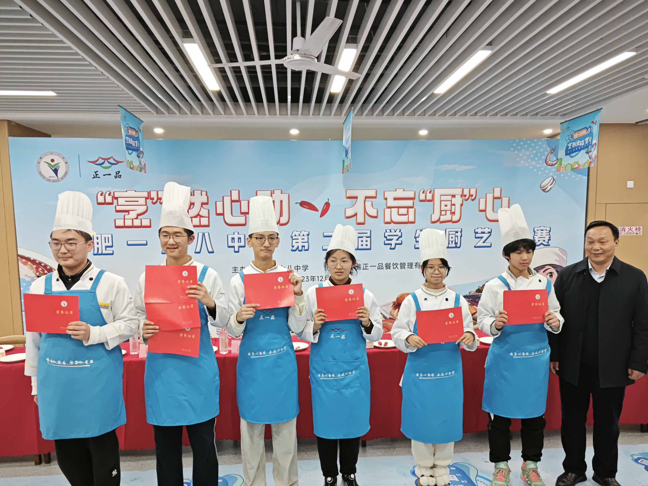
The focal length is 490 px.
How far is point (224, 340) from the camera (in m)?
3.77
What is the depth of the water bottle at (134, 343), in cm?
377.5
